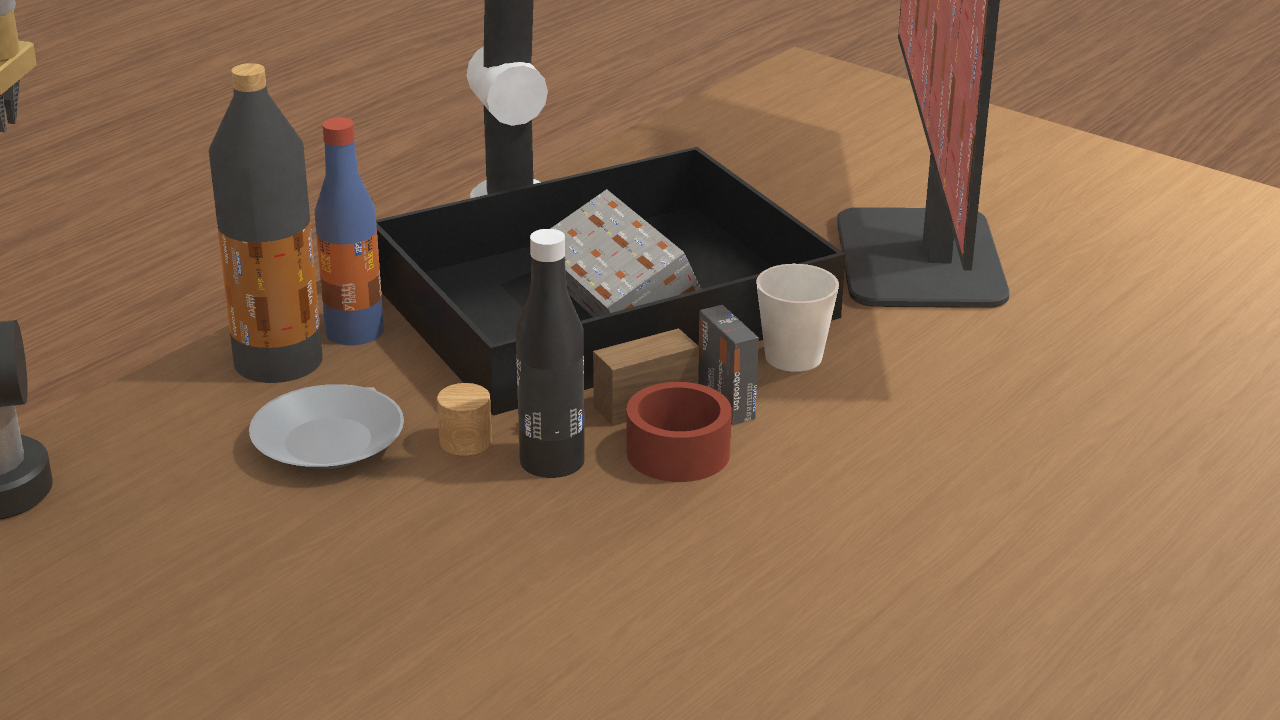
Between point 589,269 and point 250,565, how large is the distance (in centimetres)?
50.3

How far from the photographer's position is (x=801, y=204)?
2265 millimetres

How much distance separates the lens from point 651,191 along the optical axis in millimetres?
2212

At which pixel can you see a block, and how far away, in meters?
[641,370], 1.838 meters

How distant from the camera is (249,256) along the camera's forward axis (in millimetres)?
1847

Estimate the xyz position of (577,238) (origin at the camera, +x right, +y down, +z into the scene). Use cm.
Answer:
(-6.5, -12.6, 202.7)

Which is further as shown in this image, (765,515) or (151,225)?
(151,225)

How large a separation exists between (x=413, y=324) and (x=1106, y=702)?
0.831m

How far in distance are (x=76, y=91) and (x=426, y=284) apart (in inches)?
104.78

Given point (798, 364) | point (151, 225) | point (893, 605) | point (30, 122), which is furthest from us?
point (30, 122)

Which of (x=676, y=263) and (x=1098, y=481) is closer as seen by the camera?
(x=1098, y=481)

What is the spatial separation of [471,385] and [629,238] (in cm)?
27.2

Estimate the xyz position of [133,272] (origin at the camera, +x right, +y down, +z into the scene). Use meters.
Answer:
(-0.936, -0.162, 3.609)

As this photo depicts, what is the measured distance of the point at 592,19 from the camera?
15.542 ft

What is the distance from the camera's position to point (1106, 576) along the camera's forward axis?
1654 mm

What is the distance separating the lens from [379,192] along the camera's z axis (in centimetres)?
390.5

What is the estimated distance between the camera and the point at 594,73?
14.580 feet

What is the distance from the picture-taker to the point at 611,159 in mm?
2369
